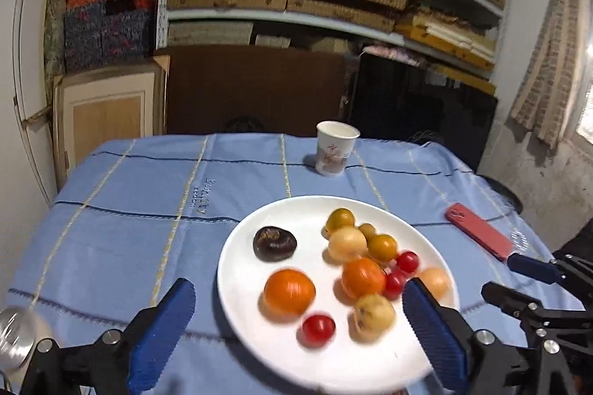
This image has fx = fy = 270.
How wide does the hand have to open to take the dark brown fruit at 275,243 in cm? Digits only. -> 4.9
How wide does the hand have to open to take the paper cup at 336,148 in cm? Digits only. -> 6.1
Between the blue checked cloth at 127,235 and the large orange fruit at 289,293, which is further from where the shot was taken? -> blue checked cloth
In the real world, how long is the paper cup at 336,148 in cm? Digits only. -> 9.8
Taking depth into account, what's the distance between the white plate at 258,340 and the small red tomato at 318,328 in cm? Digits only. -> 5.1
